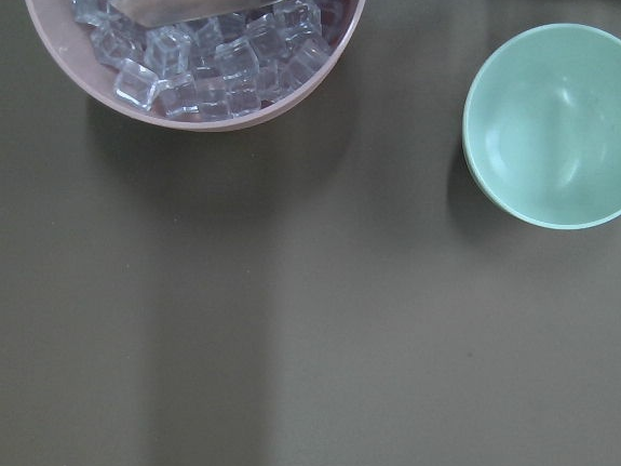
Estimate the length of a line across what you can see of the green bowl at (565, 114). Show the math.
Physical span ≈ 13.3 cm
Edges: (565, 24), (565, 228)
Span in pixels = 228 - 24 = 204 px
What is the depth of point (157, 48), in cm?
31.8
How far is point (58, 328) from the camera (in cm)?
37.2
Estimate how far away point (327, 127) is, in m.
0.38
